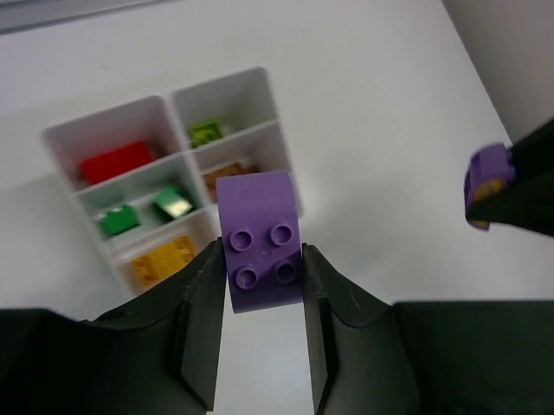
(1) Find the depth of pixel (447, 296).
Options: 26.9 centimeters | 50.0 centimeters
Solution: 50.0 centimeters
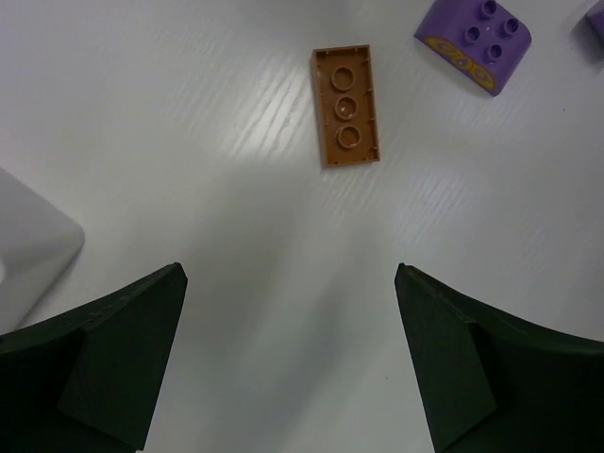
(2) Find the depth of pixel (130, 163).
Options: 9.5 centimeters | 20.5 centimeters | 4.4 centimeters
Solution: 20.5 centimeters
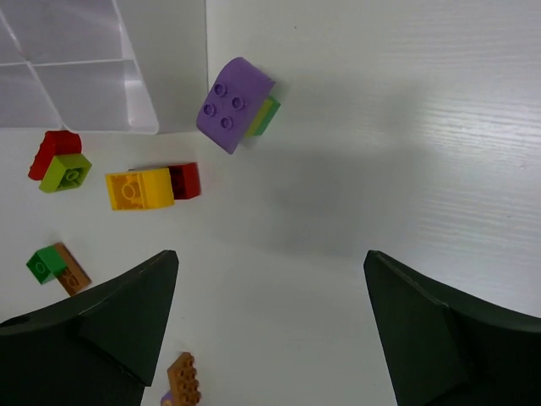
(3) Find the depth of pixel (376, 95).
Options: 24.7 centimeters | 50.1 centimeters
Solution: 24.7 centimeters
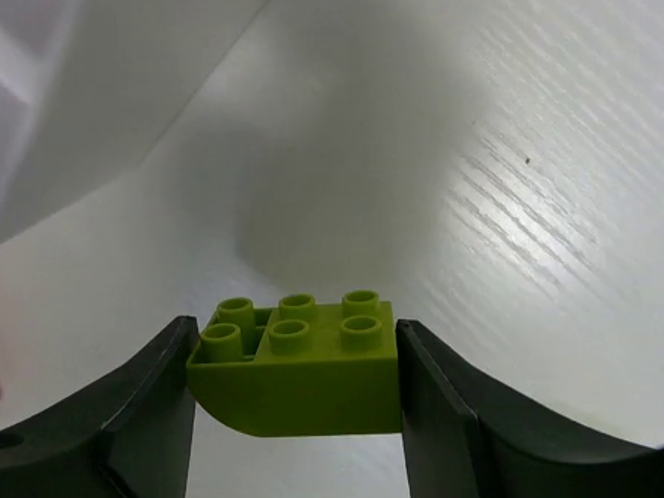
(4) Find the depth of pixel (320, 413).
Options: 26.5 centimeters | 18.2 centimeters | 12.4 centimeters | 38.7 centimeters
Solution: 12.4 centimeters
